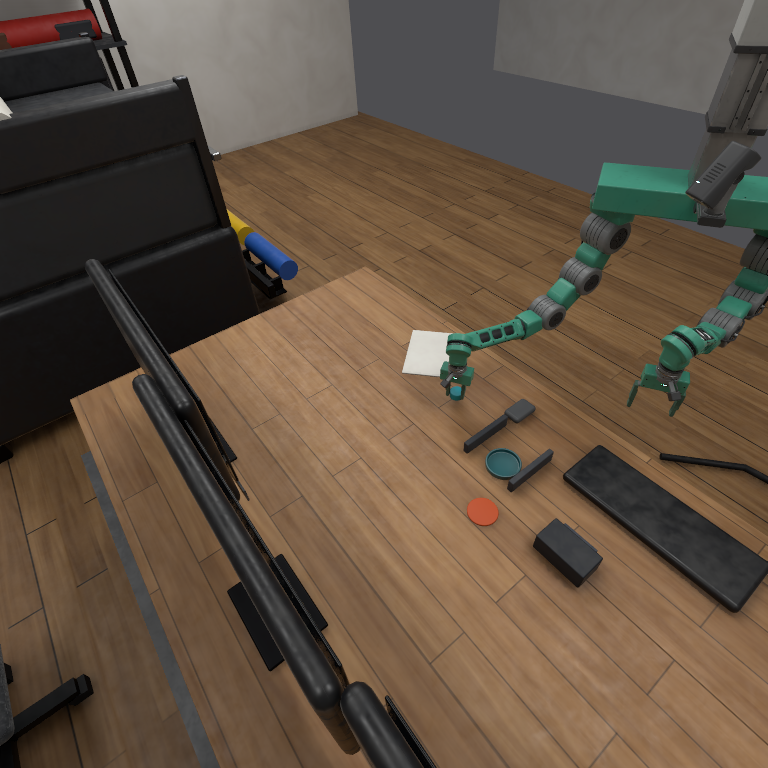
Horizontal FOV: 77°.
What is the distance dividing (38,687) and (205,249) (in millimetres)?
2166

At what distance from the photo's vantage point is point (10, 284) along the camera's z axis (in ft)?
7.48

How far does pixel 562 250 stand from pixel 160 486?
3.58 meters

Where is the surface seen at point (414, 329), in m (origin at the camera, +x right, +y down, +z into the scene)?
(0.137, -0.246, 2.156)

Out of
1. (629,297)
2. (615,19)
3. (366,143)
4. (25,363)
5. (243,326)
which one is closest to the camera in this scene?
(243,326)

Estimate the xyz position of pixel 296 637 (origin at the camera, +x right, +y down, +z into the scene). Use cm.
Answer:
(-13.0, 37.6, 71.0)

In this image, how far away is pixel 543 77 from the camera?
24.954 feet

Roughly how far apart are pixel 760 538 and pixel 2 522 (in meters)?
3.23

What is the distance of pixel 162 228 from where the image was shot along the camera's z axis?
2568 mm

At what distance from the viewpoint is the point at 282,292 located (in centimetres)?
336.7

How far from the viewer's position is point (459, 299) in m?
3.58

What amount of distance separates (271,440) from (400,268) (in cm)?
253.1

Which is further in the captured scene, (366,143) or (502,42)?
(502,42)

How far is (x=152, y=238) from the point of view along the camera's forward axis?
8.412 feet

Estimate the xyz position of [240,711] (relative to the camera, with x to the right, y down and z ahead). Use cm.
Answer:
(-34.7, 79.3, 115.8)

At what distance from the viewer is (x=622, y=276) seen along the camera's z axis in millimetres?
3682

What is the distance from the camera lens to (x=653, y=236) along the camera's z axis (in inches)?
160.43

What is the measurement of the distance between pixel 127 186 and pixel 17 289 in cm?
72.5

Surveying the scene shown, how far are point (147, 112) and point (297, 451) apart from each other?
1.77m

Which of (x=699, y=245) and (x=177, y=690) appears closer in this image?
(x=177, y=690)

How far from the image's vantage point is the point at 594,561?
4.263 ft

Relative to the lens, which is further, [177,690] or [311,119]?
[311,119]

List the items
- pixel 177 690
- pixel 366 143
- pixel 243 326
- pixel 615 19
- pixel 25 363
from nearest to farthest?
pixel 177 690 < pixel 243 326 < pixel 25 363 < pixel 366 143 < pixel 615 19
